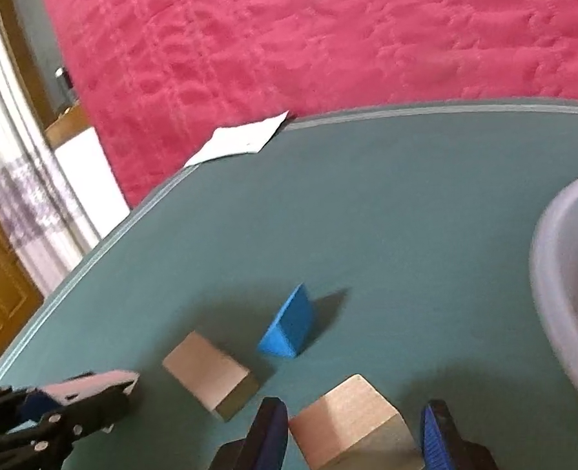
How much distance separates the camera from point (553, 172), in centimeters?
25 centimeters.
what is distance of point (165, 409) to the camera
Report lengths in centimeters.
20 centimeters.
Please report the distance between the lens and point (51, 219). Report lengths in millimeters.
1786 millimeters.
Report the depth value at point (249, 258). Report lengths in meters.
0.30 meters.
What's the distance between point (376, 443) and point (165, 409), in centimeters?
15 centimeters.
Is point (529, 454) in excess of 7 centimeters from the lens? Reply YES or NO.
YES.
